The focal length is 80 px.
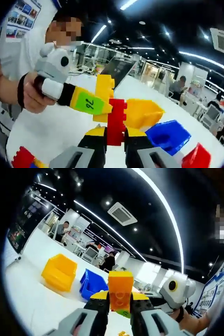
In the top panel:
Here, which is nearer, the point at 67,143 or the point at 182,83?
the point at 67,143

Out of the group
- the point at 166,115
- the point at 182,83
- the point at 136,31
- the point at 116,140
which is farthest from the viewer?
the point at 136,31

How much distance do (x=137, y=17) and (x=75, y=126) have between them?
10.551 feet

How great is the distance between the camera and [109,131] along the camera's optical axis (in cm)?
9.5

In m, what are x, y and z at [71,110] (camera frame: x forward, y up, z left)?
(0.275, -0.098, 0.149)

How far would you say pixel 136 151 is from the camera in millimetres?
50

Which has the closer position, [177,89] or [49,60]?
[49,60]

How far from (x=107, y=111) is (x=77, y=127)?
18.5 cm

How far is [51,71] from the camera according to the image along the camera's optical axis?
0.411ft

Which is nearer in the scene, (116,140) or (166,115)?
(116,140)

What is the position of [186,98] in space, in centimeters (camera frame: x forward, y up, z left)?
(199.2, -46.5, -254.1)

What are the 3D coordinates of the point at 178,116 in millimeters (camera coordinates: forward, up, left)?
(444, -236, -490)

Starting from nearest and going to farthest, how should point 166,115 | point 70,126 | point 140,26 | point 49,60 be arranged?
point 49,60
point 70,126
point 166,115
point 140,26

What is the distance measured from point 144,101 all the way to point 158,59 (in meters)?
5.221

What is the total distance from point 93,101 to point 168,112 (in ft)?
1.956

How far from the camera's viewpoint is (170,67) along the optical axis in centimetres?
429.5

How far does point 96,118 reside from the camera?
0.100 metres

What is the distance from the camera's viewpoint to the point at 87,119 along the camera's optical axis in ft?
0.860

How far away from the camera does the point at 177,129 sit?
20.9cm

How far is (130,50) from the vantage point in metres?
4.853

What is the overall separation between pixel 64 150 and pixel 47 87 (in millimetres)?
158

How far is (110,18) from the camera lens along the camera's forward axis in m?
2.657

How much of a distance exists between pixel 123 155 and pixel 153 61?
535.1 cm
